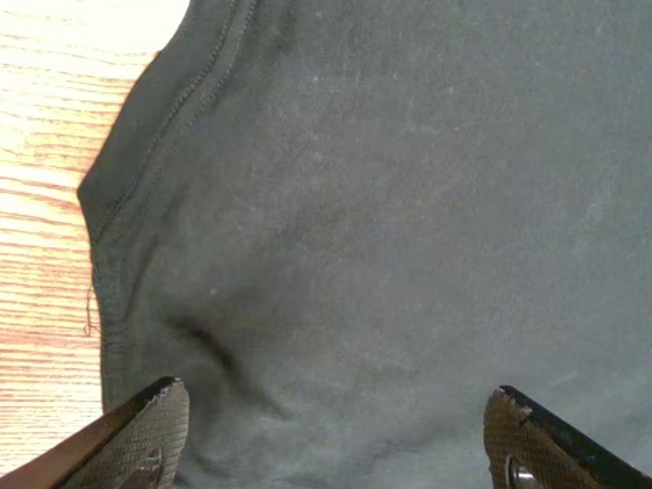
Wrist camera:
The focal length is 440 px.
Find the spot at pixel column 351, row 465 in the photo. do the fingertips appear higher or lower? higher
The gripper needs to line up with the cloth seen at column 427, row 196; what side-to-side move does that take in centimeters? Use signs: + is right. 4.5
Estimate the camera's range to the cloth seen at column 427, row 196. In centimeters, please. 22.5
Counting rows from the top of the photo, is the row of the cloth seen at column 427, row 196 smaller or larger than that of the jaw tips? smaller
